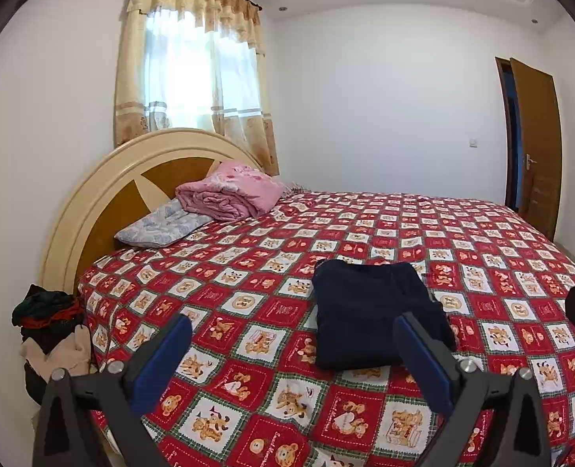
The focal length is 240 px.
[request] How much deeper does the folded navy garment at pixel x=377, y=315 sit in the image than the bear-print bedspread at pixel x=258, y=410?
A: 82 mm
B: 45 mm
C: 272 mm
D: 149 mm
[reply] A
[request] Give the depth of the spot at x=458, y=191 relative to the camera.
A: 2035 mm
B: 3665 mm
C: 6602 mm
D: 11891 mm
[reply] A
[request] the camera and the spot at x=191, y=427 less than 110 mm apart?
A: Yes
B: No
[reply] B
